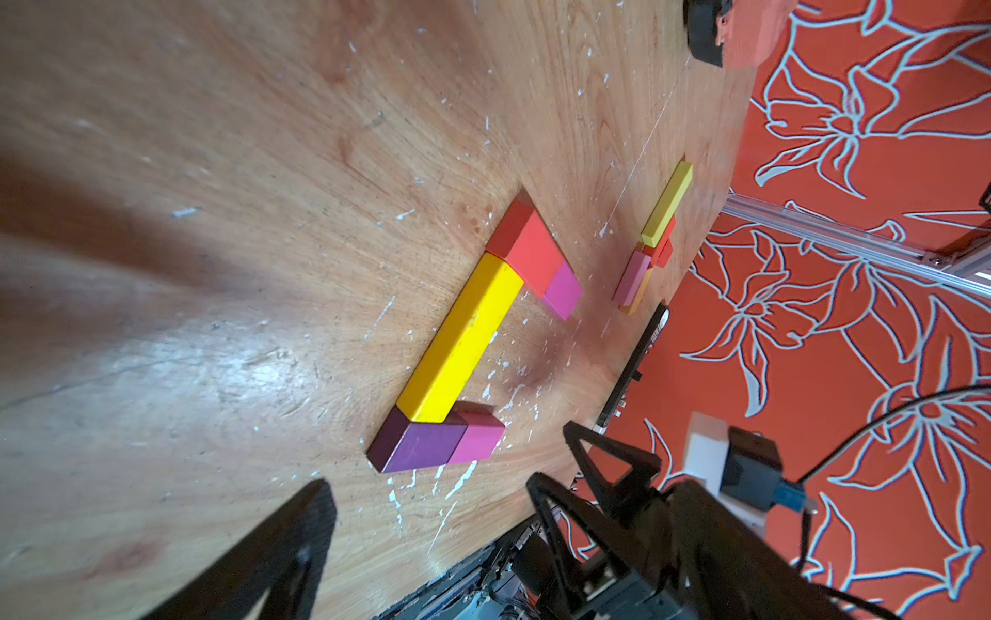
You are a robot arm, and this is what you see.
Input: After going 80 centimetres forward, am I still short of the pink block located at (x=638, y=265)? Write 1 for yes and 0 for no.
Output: 0
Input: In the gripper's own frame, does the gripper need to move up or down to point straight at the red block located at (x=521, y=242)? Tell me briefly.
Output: It's up in the gripper's frame.
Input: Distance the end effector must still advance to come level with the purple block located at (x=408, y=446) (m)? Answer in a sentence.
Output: Depth-wise, along the approach, the purple block located at (x=408, y=446) lies in front of the fingers by 0.067 metres.
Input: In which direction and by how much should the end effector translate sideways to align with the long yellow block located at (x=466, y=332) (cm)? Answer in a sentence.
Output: In the left-right direction, the long yellow block located at (x=466, y=332) is displaced from the claw by 1.8 centimetres to the left.
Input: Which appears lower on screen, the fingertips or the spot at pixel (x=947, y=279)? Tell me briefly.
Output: The fingertips are lower in the image.
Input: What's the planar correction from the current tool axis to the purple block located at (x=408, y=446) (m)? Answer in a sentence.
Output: Move the gripper 0.048 metres to the left and 0.057 metres down.
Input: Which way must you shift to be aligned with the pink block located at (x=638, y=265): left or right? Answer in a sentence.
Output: Compared with the jaws, the pink block located at (x=638, y=265) is off to the right.
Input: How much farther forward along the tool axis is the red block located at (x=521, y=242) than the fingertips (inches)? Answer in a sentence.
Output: Counting only the direction the gripper points, the red block located at (x=521, y=242) is ahead of the jaw tips by 4.4 inches.
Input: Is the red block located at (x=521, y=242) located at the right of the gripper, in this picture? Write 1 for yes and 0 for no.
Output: 1
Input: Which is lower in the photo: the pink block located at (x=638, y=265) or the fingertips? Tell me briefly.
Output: The fingertips are lower in the photo.
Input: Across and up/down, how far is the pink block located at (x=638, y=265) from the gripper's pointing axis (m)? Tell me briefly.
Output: Move 0.155 metres to the right and 0.057 metres down.
